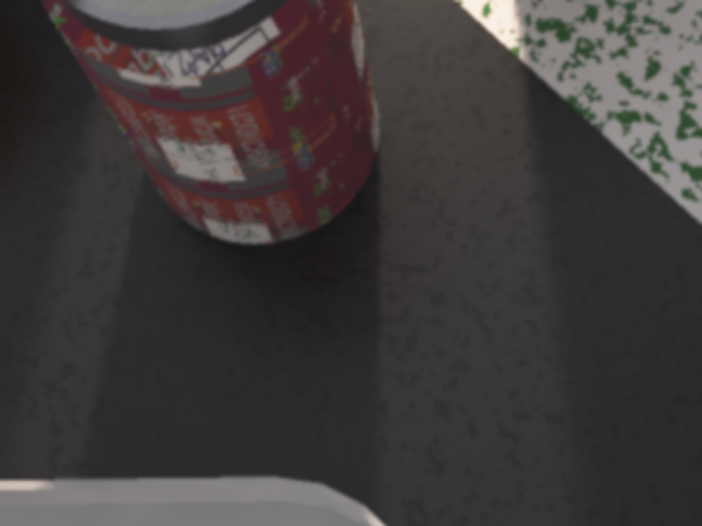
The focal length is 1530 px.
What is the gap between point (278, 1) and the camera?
0.326 metres

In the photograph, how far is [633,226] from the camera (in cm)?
44.1

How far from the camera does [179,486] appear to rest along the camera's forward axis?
1.317 feet

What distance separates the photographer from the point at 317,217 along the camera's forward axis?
437mm

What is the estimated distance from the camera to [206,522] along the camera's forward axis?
424 millimetres

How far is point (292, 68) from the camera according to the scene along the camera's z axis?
13.75 inches
